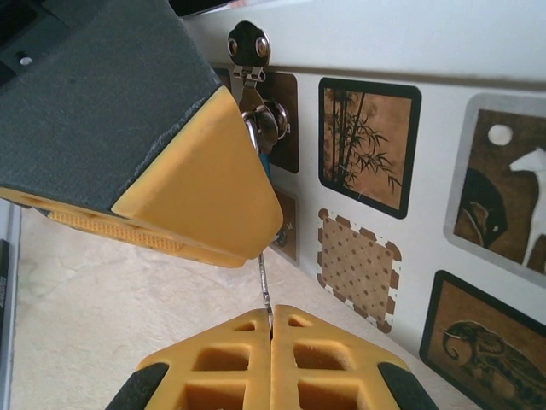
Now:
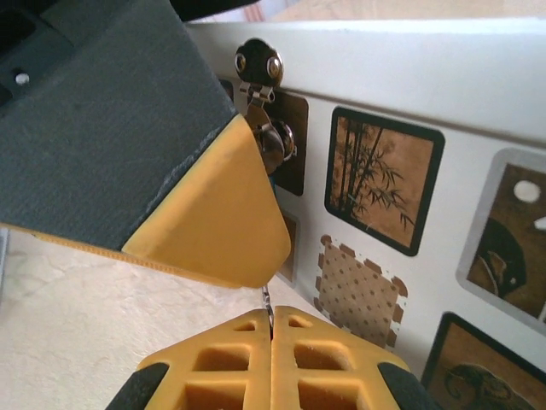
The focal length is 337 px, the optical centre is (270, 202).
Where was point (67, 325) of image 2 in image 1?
[84, 320]
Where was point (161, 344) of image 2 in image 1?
[177, 329]
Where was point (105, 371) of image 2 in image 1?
[124, 357]
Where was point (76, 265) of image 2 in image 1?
[87, 264]
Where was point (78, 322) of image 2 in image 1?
[94, 316]
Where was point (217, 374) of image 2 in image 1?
on the gripper
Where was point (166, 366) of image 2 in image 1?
on the gripper
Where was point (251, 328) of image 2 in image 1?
on the gripper
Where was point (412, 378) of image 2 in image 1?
on the gripper
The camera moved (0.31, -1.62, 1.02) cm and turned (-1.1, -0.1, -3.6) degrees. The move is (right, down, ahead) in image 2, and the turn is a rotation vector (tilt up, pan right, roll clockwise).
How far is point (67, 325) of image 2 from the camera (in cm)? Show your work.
Same point in image 1: (84, 320)
Lens distortion: small
Corrected for the turn = (84, 320) rotated by (1.1, 0.1, 3.6) degrees = (79, 301)
Shift in y = 301 − 325 = -24 px
Pixels from centre = 301 − 202 = 99 px
Depth = (focal length × move down − pixels from centre × move ahead) / shift = (337 × (-1.62) − 99 × 1.02) / (-24) = (-545.94 − 100.98) / (-24) = -646.92 / (-24) = 27.0 cm
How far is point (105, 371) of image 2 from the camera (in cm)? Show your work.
Same point in image 1: (124, 357)
Lens distortion: small
Corrected for the turn = (124, 357) rotated by (1.1, 0.1, 3.6) degrees = (117, 340)
Shift in y = 340 − 371 = -31 px
Pixels from centre = 340 − 202 = 138 px
Depth = (focal length × move down − pixels from centre × move ahead) / shift = (337 × (-1.62) − 138 × 1.02) / (-31) = (-545.94 − 140.76) / (-31) = -686.7 / (-31) = 22.2 cm
